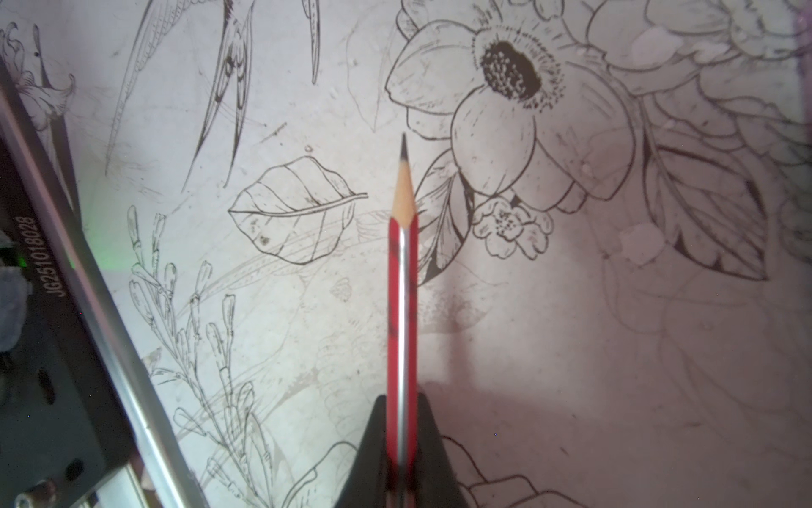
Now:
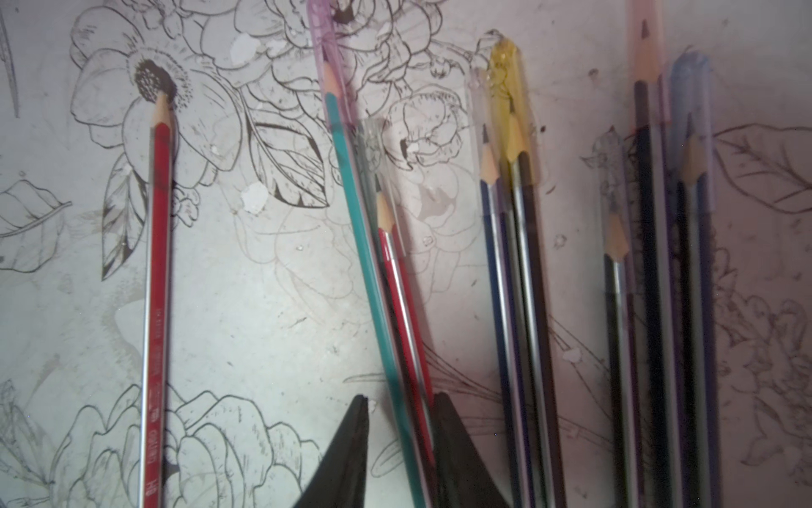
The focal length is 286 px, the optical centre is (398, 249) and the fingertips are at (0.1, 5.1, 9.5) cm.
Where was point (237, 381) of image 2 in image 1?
[571, 477]
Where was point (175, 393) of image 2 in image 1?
[473, 464]
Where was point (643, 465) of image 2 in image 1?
out of view
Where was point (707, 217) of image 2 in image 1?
out of view
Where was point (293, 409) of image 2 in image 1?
out of view
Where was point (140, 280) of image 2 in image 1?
[445, 310]
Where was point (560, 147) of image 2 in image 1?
out of view
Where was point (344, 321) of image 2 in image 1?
[768, 447]
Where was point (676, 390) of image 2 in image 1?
out of view
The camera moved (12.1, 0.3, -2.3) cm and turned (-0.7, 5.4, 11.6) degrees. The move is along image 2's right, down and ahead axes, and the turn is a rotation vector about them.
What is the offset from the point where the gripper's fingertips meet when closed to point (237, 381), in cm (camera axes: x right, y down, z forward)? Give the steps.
Match in image 1: (571, 477)
Lens distortion: small
Corrected for the turn = (571, 477) rotated by (0.7, -5.4, -11.6) degrees = (573, 425)
Shift in x = 573 − 237 = 336 px
Pixels from centre = 573 − 398 = 175 px
Depth = (focal length × move right − pixels from centre × move ahead) ÷ shift = (286 × 12.1 − 175 × (-2.3)) ÷ 336 = (3460.6 − (-402.5)) ÷ 336 = 3863.1 ÷ 336 = 11.5 cm
Right of the camera ≈ -6.5 cm
Down from the camera ≈ 5.0 cm
From the fingertips = (right, down, depth) − fingertips = (-6.5, 5.0, 11.5) − (0.1, 5.1, 9.5) = (-6.6, -0.1, 2.0) cm
Between the fingers? no
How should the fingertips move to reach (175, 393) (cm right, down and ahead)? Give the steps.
Match in image 1: (473, 464)
Lens distortion: small
Corrected for the turn = (473, 464) rotated by (0.7, -5.4, -11.6) degrees = (484, 437)
Shift in x = 484 − 175 = 309 px
Pixels from centre = 484 − 398 = 86 px
Depth = (focal length × move right − pixels from centre × move ahead) ÷ shift = (286 × 12.1 − 86 × (-2.3)) ÷ 309 = (3460.6 − (-197.8)) ÷ 309 = 3658.4 ÷ 309 = 11.8 cm
Right of the camera ≈ -9.2 cm
Down from the camera ≈ 5.5 cm
From the fingertips = (right, down, depth) − fingertips = (-9.2, 5.5, 11.8) − (0.1, 5.1, 9.5) = (-9.3, 0.4, 2.3) cm
Between the fingers? no
